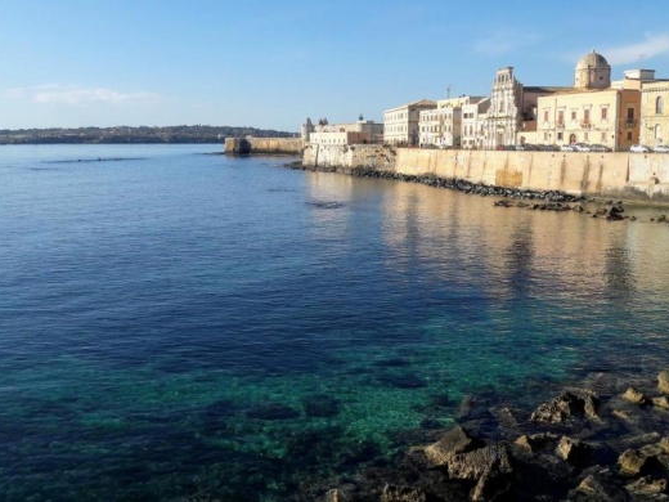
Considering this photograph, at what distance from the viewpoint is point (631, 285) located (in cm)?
3222

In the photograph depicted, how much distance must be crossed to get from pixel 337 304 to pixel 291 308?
1957 millimetres

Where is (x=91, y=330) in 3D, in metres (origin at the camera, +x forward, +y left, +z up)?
(25.41, 8.57, -2.80)

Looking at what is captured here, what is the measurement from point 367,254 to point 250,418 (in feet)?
77.9

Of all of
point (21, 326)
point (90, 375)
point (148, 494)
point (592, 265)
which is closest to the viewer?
point (148, 494)

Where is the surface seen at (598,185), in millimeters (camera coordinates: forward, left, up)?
(66400, -24688, 6063)

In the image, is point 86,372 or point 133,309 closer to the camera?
point 86,372

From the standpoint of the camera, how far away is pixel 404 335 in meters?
24.9

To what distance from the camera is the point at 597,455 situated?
15908mm

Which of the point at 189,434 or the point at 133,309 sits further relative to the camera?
the point at 133,309

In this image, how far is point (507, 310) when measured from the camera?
27780mm

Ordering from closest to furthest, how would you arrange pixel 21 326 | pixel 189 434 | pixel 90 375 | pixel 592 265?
pixel 189 434 → pixel 90 375 → pixel 21 326 → pixel 592 265

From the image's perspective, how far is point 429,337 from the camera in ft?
80.5

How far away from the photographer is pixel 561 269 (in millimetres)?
35807

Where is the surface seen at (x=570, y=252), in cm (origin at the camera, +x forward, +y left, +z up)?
(4040, -1341, -11)

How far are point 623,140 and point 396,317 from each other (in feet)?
190

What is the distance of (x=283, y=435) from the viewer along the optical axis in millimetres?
17050

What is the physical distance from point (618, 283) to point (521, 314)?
792 cm

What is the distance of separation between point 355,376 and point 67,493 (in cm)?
881

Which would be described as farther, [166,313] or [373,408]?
[166,313]

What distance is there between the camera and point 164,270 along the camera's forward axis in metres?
35.8

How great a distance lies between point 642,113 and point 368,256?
43782 mm

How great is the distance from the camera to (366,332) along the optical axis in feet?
82.5
